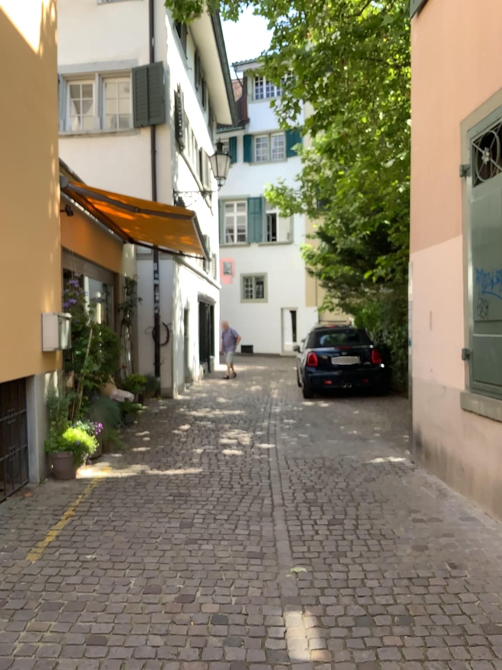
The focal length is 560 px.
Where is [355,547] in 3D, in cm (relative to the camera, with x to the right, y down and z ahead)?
(67, 139, 365)

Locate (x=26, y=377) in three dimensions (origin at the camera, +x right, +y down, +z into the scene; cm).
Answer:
(-196, 38, 489)

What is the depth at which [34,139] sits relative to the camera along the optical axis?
197 inches

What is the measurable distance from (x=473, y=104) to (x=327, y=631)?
3756mm

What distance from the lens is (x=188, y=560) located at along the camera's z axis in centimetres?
347

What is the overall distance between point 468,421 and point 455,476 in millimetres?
498

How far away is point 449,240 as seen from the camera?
15.9ft

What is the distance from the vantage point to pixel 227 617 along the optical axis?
280 centimetres

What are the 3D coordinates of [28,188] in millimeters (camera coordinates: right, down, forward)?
(-1947, -1260, 4906)

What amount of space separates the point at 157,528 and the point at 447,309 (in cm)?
298

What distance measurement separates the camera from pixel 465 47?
4492 mm

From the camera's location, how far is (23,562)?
3391mm

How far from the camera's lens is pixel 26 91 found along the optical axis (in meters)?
4.83

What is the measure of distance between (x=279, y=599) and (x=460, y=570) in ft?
3.60

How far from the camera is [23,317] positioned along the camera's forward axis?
4.77m

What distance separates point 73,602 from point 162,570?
56 centimetres

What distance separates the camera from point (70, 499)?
4629 mm

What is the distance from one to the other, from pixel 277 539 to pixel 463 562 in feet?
3.87
